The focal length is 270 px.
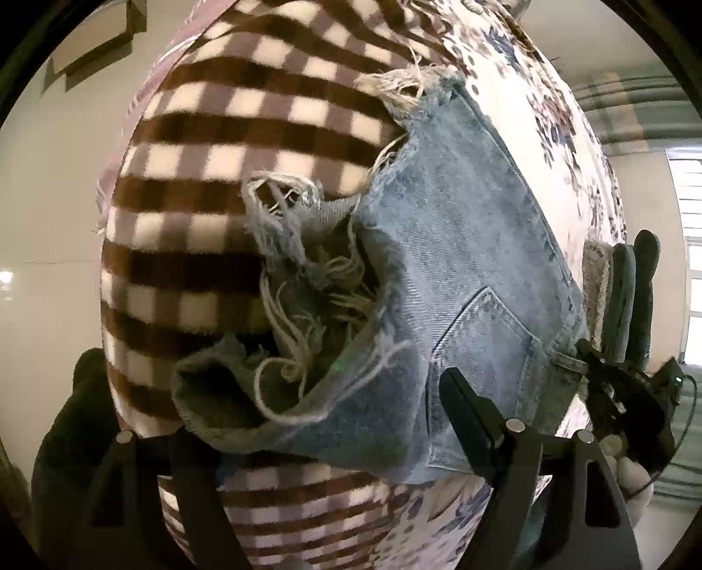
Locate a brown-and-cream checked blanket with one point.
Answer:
(211, 145)

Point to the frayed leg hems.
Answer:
(299, 281)

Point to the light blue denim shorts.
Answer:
(465, 263)

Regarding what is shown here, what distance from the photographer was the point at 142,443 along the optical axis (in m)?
0.06
